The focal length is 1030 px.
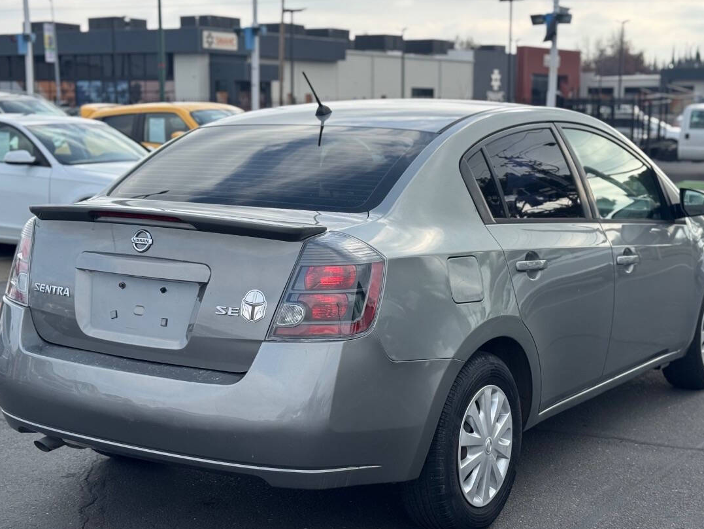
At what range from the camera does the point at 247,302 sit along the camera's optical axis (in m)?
3.43

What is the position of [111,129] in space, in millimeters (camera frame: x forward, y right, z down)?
(11867, -2766, -1552)

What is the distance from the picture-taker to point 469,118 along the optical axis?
4425 millimetres

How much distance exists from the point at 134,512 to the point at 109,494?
230 millimetres

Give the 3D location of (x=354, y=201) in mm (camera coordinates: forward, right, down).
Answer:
(3860, 10, -233)

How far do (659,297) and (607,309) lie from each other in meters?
0.66

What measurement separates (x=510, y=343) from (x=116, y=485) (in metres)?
1.79

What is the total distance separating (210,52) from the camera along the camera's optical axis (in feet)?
229

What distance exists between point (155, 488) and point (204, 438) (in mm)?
1129

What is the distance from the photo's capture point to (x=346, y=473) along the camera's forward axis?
3453mm

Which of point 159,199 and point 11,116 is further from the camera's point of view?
point 11,116

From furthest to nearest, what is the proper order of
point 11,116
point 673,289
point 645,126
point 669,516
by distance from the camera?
point 645,126, point 11,116, point 673,289, point 669,516

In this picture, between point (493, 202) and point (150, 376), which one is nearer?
point (150, 376)

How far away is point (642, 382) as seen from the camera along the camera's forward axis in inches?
249

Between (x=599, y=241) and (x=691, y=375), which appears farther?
(x=691, y=375)

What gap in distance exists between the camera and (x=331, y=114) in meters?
4.67

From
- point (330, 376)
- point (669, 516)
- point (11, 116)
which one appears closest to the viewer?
point (330, 376)

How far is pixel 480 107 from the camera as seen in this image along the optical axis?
15.4 feet

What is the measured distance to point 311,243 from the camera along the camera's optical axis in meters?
3.45

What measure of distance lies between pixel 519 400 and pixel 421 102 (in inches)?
63.8

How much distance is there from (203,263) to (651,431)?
2.85 metres

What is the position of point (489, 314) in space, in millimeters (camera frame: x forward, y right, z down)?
(3853, 511, 186)

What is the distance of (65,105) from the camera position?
225ft
